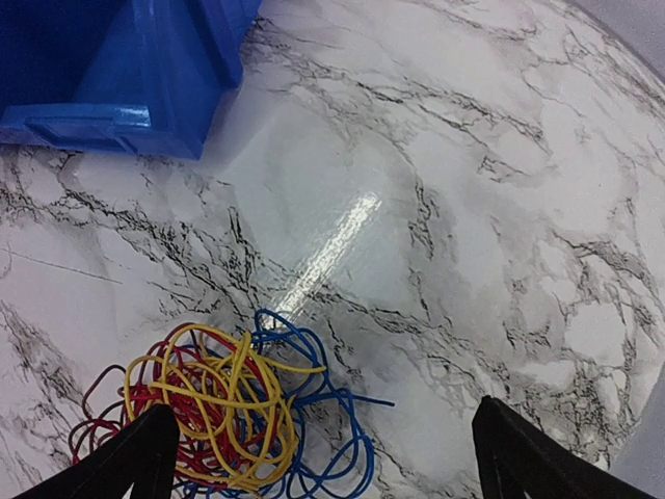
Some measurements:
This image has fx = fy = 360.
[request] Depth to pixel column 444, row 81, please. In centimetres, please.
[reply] Approximately 20.4 cm.
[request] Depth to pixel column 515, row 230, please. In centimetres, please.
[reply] Approximately 18.6 cm.
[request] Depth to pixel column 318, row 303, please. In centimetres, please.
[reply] Approximately 18.1 cm.
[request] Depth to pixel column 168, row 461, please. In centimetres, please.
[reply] Approximately 8.6 cm.
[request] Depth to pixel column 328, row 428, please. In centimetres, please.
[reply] Approximately 16.9 cm.
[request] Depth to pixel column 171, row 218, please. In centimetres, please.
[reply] Approximately 19.2 cm.
